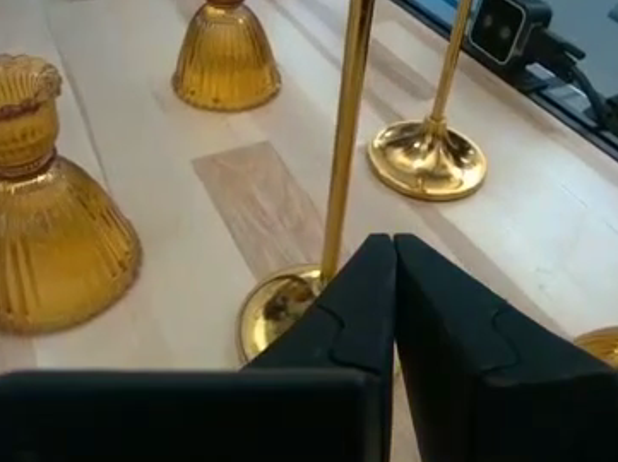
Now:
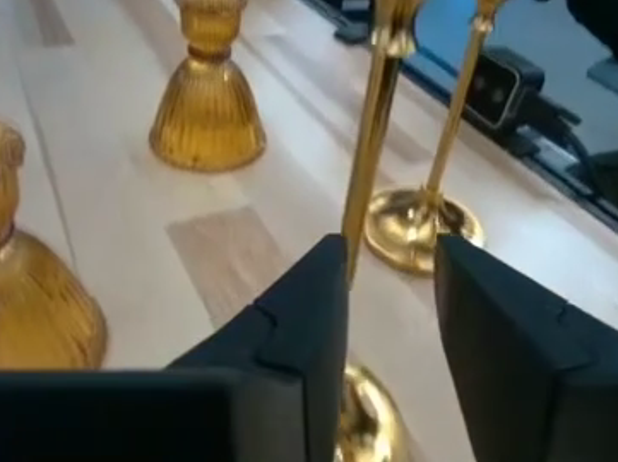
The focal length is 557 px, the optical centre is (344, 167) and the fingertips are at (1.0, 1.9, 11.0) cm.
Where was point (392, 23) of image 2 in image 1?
out of view
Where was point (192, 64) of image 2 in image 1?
[209, 9]
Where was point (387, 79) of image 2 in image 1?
[366, 2]
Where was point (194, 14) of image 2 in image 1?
out of view
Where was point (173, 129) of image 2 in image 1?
[194, 72]
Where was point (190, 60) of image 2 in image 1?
[207, 6]
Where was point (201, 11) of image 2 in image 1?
out of view
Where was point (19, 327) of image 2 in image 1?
[68, 242]
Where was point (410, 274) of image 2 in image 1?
[417, 200]
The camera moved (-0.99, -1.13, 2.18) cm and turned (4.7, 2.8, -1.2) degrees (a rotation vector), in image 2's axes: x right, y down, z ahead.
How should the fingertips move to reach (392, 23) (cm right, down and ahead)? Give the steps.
Same point in image 1: out of view, so can't triangulate
Estimated depth ≈ 10.7 cm
Right of the camera = (x - centre x) * depth / focal length = (392 - 344) * 10.7 / 557 = 0.9 cm
Down from the camera = (y - centre y) * depth / focal length = (23 - 167) * 10.7 / 557 = -2.8 cm
From the fingertips = (right, down, depth) - fingertips = (0.9, -2.8, 10.7) - (1.0, 1.9, 11.0) = (-0.1, -4.7, -0.3) cm
Between the fingers? no
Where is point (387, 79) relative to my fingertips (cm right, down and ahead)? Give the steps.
Same point in image 1: (366, 2)
Lens distortion: small
With the camera's turn undone = (366, 2) rotated by (-4.7, -2.8, 1.2) degrees = (341, 51)
Shift in x = 341 - 387 = -46 px
Pixels from centre = 341 - 344 = -3 px
Depth = (focal length * move right - pixels from centre * move ahead) / shift = (557 * (-0.99) - (-3) * 2.18) / (-46) = (-551.43 - (-6.54)) / (-46) = -544.89 / (-46) = 11.8 cm
Right of the camera = (x - centre x) * depth / focal length = (387 - 344) * 11.8 / 557 = 0.9 cm
Down from the camera = (y - centre y) * depth / focal length = (79 - 167) * 11.8 / 557 = -1.9 cm
From the fingertips = (right, down, depth) - fingertips = (0.9, -1.9, 11.8) - (1.0, 1.9, 11.0) = (-0.1, -3.8, 0.8) cm
Between the fingers? no
